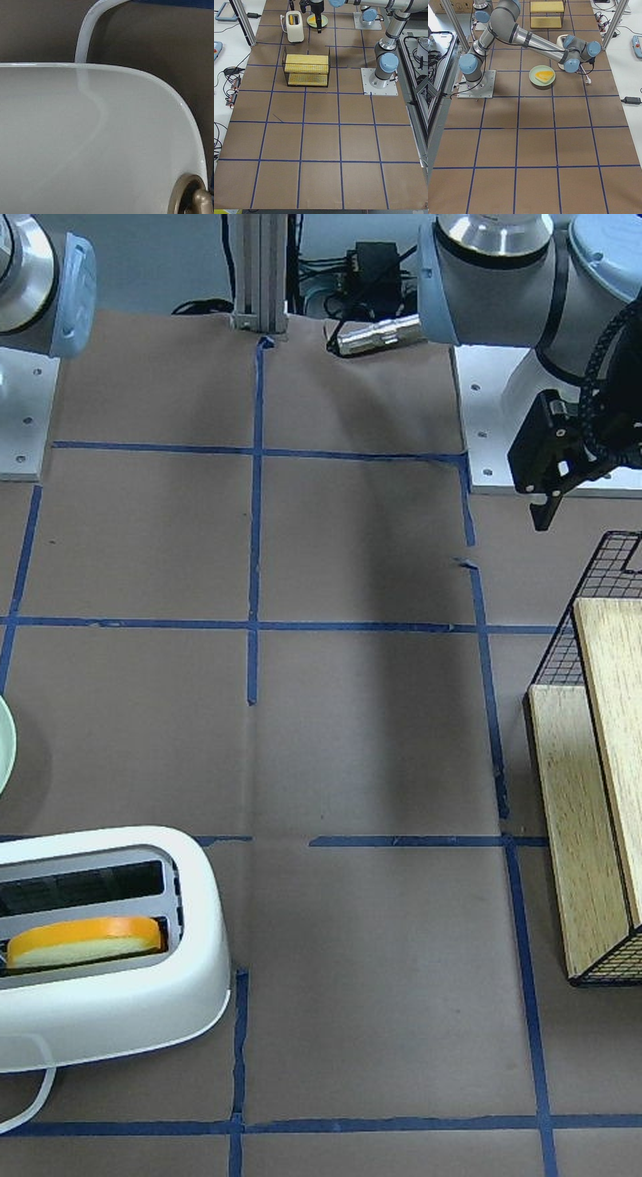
The point at <89, 1> further away than the brass-coloured knob @ <195, 213>? Yes
Verify: the point at <2, 45> has smaller depth from the camera than the point at <176, 71>. No
What's the z-distance of the point at <52, 187> from the camera (inches)? Just the number. 5.3
How far does the camera sit from the point at <207, 149> (inches)? Just the number. 9.0
What's the depth of the point at <74, 24> in this frame (inches)? Just the number. 10.5
